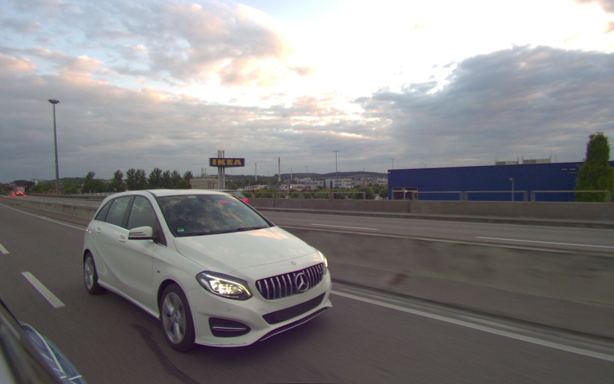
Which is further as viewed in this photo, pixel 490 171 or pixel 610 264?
pixel 490 171

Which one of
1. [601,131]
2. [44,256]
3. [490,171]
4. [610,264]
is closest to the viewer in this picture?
[610,264]

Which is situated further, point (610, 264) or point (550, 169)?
point (550, 169)

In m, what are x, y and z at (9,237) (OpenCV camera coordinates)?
(-10.79, 1.67, 11.76)

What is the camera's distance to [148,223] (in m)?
5.60

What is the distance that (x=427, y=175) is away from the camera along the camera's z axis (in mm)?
50205

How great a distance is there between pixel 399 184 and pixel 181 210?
50.3m

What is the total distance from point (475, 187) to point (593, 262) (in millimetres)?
47949

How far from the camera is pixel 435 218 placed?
44.2 ft

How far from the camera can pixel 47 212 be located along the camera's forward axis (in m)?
24.6

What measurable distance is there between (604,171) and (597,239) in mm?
37554

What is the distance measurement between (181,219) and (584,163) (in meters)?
50.4

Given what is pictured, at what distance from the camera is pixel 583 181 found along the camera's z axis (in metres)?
36.8

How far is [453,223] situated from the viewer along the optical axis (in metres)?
12.3

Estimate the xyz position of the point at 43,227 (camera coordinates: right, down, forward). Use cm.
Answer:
(-1236, 169, 1520)

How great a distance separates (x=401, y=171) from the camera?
5267 centimetres

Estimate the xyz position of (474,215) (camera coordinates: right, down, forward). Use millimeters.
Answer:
(7046, 959, 13024)

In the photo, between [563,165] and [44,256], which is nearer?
[44,256]

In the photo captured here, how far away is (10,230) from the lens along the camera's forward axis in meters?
14.3

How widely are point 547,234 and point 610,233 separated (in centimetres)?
185

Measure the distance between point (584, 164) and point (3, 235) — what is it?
54.0 meters

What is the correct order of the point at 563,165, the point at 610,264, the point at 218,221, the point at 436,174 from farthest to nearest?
1. the point at 436,174
2. the point at 563,165
3. the point at 218,221
4. the point at 610,264

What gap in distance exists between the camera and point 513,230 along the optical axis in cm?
985
